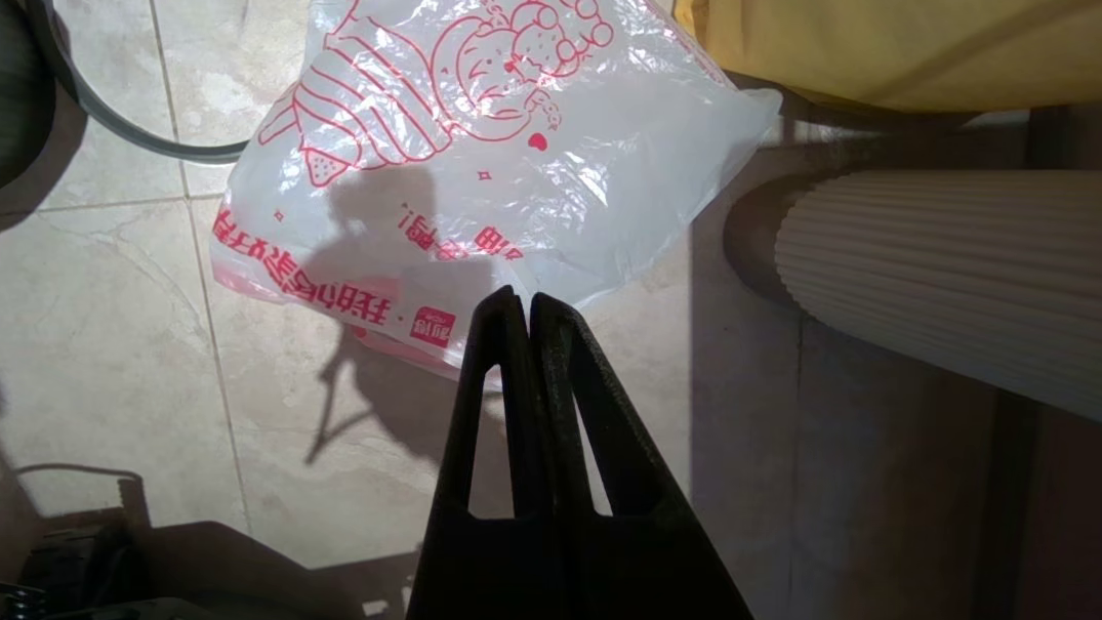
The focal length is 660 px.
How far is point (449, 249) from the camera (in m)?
0.52
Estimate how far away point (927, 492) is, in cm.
80.9
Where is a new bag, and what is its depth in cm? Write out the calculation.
Location: (487, 152)
Edges: (300, 71), (669, 246)
Apparent size = √((669 - 300)² + (246 - 71)²) = 408 px
Real size ≈ 33.4 cm
Distance = focal length · real size / apparent size = 660 · 33.4 / 408 = 54.0 cm
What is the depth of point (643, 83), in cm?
52.6
